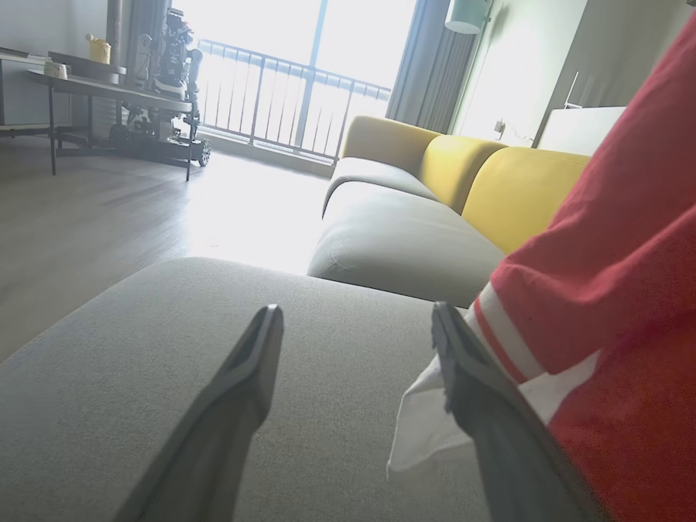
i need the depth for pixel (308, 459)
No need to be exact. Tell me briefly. 268 mm from the camera.
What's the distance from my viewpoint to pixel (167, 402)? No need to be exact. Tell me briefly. The depth is 288 mm.
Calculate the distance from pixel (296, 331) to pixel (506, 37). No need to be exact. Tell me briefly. Roughly 2662 mm.
